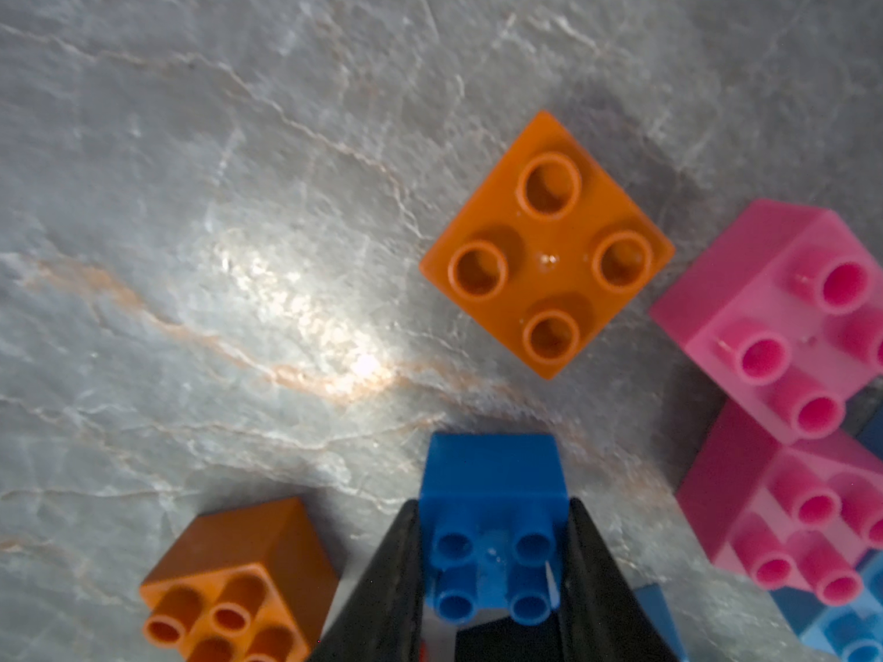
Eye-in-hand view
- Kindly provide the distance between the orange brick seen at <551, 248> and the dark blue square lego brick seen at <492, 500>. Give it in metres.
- about 0.051 m
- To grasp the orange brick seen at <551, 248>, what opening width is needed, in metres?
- about 0.031 m
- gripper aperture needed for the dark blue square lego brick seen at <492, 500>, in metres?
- about 0.031 m
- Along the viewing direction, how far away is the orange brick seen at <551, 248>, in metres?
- about 0.065 m
